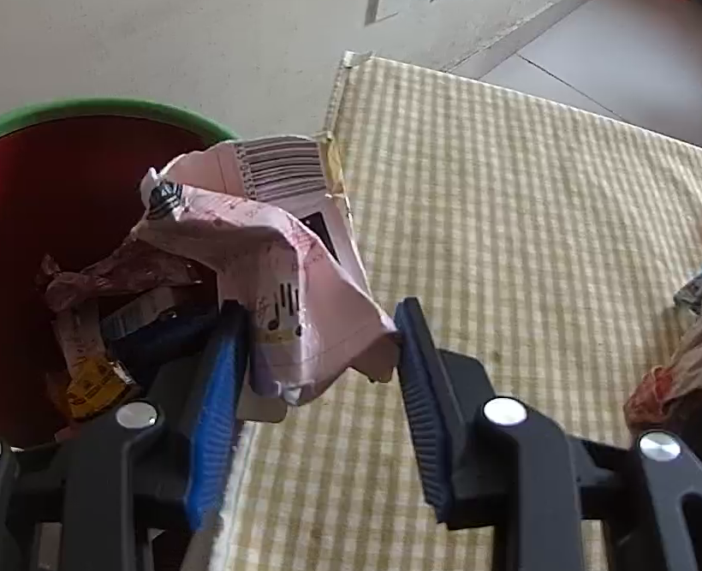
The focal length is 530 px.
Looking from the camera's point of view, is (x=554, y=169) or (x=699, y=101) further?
(x=699, y=101)

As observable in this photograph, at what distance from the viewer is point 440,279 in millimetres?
297

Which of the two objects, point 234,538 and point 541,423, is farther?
point 234,538

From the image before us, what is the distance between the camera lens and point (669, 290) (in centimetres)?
31.3

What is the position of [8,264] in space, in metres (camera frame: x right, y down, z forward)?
(-0.259, -0.005, 0.342)

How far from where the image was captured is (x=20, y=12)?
0.325m

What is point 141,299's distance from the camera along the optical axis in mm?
418

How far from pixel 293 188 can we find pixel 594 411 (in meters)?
0.220

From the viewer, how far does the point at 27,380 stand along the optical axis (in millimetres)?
363

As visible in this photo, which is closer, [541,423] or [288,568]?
[541,423]

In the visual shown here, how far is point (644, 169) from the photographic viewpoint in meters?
0.378

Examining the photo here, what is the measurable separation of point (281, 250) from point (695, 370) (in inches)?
4.59

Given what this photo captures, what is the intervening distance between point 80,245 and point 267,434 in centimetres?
25.1

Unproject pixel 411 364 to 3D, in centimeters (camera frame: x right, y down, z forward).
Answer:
(1.2, 1.6, 10.5)

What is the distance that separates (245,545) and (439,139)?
0.951 feet

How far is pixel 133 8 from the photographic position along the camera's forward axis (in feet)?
1.350

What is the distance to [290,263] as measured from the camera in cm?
11.0
